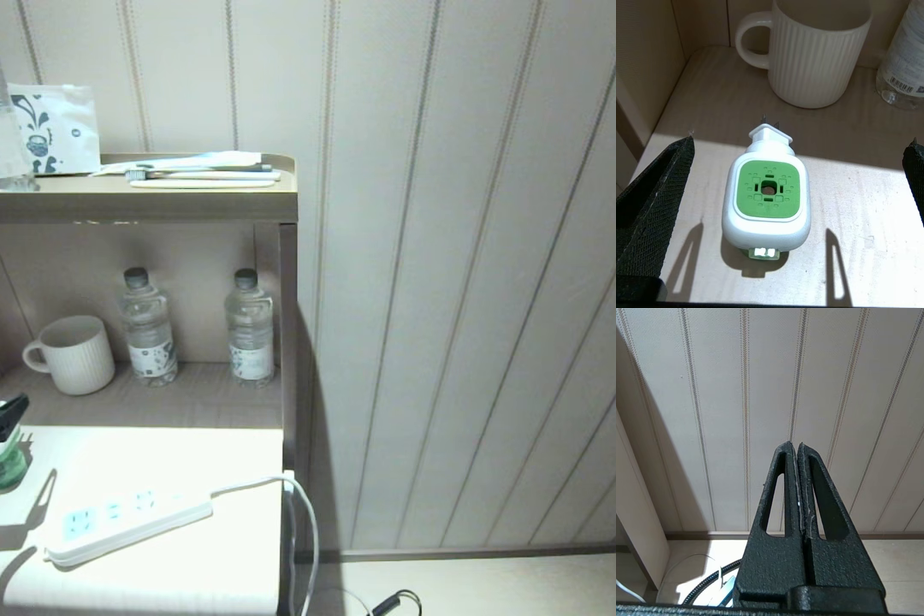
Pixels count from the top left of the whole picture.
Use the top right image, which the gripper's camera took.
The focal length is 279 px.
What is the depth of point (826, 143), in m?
0.284
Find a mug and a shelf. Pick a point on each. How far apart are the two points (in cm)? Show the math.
Mug: at (817, 55), depth ~ 24.4 cm
Shelf: at (865, 205), depth ~ 25.0 cm
Difference across the image ~ 14.0 cm
Depth difference = 25.0 - 24.4 = 0.6 cm
Distance = sqrt(difference across the image**2 + depth difference**2) = sqrt(14.0**2 + 0.6**2) = 14.0 cm
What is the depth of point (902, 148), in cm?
28.8
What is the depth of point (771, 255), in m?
0.155
